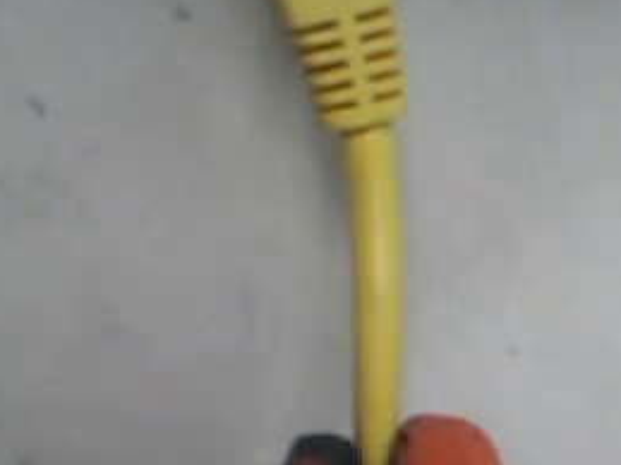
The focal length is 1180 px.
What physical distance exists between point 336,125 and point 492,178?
3.6cm

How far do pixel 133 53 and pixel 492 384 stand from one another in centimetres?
6.3

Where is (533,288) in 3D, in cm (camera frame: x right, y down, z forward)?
(2.8, 0.7, 15.0)

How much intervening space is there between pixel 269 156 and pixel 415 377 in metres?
0.035

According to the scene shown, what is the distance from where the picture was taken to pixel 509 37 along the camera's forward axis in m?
0.139

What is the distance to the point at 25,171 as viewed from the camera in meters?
0.126

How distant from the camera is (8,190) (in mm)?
126

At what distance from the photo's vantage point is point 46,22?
0.123 m

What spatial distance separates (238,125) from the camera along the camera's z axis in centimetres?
13.2

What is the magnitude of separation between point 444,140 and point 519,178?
1.2 centimetres

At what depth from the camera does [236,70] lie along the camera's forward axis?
0.130m

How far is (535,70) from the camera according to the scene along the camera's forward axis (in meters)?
0.142

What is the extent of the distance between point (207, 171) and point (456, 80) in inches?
1.24

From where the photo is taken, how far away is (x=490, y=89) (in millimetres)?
140

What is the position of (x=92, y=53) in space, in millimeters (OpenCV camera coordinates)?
(-23, -19, 125)

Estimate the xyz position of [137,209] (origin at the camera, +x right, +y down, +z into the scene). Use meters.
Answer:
(-0.019, -0.003, 0.131)

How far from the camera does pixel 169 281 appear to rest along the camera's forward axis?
5.29 inches
